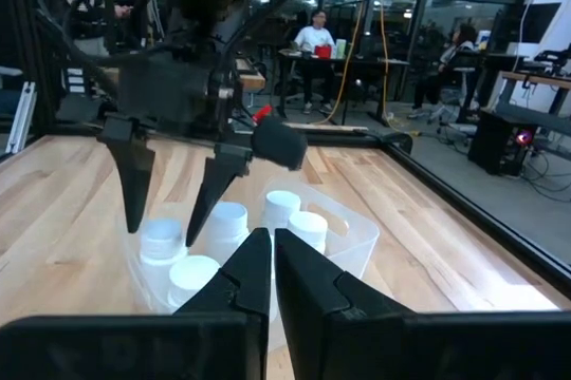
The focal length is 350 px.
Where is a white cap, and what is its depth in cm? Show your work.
Position in the image: (192, 270)
Edge pixels: (168, 296), (207, 256)
Span in pixels = sqrt((207 - 168)**2 + (296 - 256)**2) = 56 px
Actual span ~ 3.8 cm
Distance = focal length * actual span / span in pixels = 350 * 3.8 / 56 = 23.8 cm
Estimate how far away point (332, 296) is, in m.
0.07
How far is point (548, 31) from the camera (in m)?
3.40
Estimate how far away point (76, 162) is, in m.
0.60
